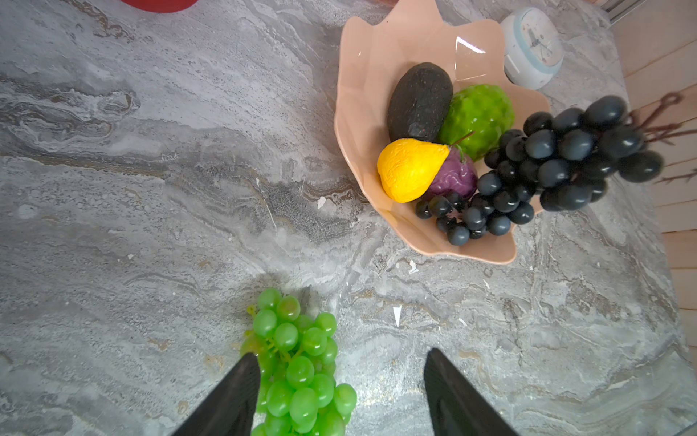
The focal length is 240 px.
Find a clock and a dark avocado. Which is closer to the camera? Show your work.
Clock: pixel (533, 58), depth ≈ 33.0 cm
Dark avocado: pixel (419, 102), depth ≈ 22.8 cm
Compare the depths: 22.8 < 33.0
Closer to the camera: dark avocado
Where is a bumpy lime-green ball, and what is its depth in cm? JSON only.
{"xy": [480, 112], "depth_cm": 22.8}
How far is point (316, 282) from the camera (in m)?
0.231
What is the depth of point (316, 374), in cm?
17.3
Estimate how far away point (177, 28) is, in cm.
22.6
